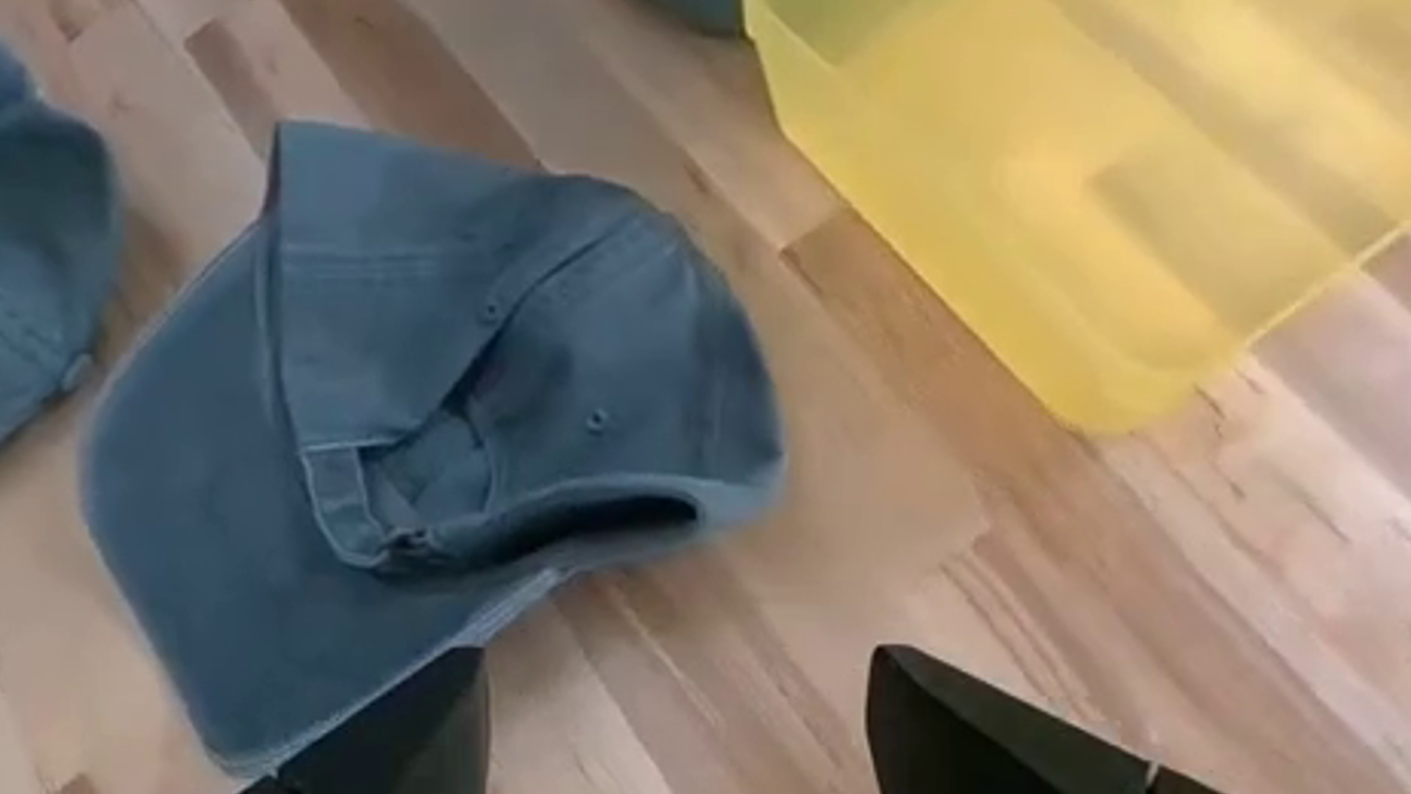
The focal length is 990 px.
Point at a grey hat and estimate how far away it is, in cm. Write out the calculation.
Position in the image: (438, 410)
Edges: (99, 542), (682, 233)
Size in pixels = √((682 − 99)² + (542 − 233)²) = 660 px
Physical size ≈ 22.6 cm
Distance from the camera = focal length × physical size ÷ size in pixels = 990 × 22.6 ÷ 660 = 33.9 cm
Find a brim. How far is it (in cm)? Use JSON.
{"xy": [288, 633], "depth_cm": 32.5}
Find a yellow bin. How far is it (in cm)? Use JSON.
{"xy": [1137, 142], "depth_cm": 33.0}
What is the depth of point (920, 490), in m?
0.313
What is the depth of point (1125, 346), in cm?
31.0
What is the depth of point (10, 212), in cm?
40.8
